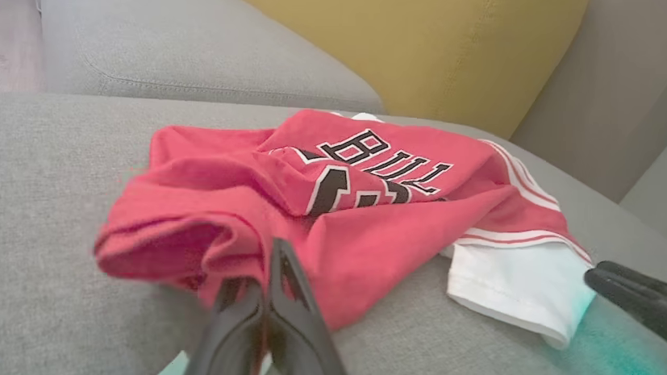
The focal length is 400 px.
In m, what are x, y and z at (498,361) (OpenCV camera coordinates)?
(0.086, 0.092, 0.217)

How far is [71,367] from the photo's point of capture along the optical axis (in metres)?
0.12

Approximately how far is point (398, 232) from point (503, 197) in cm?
12.7

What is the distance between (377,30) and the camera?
0.88 metres

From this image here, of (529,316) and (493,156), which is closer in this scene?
(529,316)

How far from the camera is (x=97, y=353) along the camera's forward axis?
131 mm

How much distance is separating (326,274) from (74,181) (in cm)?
15.1

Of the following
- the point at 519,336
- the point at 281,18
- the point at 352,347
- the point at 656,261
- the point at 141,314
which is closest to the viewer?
the point at 141,314

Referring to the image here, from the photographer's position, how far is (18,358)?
118 mm

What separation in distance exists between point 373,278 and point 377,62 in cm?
74.2

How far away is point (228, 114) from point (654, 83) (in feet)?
2.47

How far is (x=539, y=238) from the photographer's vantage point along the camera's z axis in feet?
1.04

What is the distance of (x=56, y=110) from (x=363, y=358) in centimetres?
28.1

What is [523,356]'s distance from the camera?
228 millimetres

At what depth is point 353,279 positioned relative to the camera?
0.647 ft

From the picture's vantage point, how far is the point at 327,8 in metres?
1.01

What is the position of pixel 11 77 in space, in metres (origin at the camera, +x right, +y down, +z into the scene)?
(-0.970, -0.345, 1.061)

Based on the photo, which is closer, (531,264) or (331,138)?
(531,264)

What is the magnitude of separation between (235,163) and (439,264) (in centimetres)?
14.8

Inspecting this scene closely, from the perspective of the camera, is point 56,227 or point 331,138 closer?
point 56,227

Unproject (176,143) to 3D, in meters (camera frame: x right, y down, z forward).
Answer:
(-0.098, -0.028, 0.239)

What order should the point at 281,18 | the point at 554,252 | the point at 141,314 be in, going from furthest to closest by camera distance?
the point at 281,18 → the point at 554,252 → the point at 141,314

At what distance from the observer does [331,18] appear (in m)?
0.99
